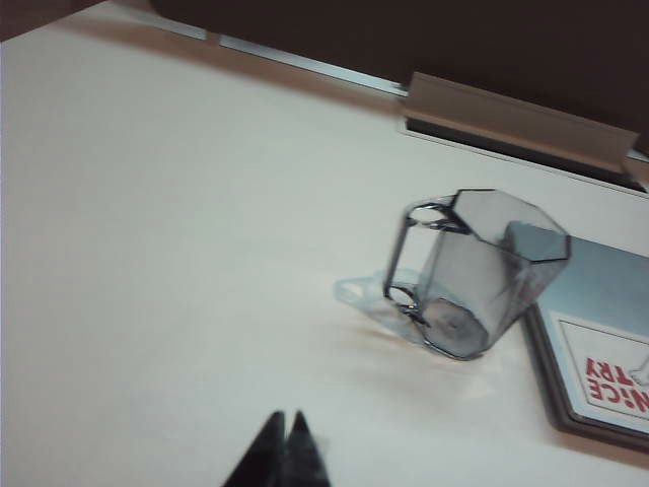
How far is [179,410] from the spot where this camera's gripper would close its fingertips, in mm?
183

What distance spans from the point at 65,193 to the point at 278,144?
22.8 cm

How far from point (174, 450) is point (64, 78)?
47.4cm

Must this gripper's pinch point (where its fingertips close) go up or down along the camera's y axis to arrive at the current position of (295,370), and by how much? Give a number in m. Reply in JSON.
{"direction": "down", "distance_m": 0.042}

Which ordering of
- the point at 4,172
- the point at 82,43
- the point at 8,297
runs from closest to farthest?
the point at 8,297 < the point at 4,172 < the point at 82,43

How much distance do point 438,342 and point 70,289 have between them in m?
0.25

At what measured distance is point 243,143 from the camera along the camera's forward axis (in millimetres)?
509

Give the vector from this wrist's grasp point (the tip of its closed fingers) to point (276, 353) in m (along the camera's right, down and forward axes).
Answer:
(-0.028, 0.033, 0.203)

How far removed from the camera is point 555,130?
2.389 ft

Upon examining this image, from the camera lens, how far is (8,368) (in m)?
0.25

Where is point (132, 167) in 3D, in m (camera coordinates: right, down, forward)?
(-0.184, -0.070, 0.423)

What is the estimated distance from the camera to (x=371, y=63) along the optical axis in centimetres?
72.3

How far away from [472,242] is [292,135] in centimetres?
33.7

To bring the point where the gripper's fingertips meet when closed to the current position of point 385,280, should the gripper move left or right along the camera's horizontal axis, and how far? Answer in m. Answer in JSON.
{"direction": "right", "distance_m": 0.046}

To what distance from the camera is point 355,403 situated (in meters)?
0.28

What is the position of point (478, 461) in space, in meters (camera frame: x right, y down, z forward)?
(0.085, 0.127, 0.272)

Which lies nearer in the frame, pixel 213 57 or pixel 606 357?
pixel 606 357

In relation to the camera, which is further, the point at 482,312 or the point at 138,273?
the point at 138,273

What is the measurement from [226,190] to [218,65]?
328 mm

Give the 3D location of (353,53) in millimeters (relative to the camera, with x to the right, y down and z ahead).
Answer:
(31, -297, 717)

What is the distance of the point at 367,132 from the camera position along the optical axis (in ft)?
2.01

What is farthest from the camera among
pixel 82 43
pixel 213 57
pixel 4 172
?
pixel 213 57

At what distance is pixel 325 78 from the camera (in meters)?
0.74

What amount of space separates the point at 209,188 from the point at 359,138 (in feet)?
0.78

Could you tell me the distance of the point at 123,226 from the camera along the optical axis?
1.176 ft

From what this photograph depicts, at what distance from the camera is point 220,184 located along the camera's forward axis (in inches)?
17.17

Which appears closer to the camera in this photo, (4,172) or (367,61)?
(4,172)
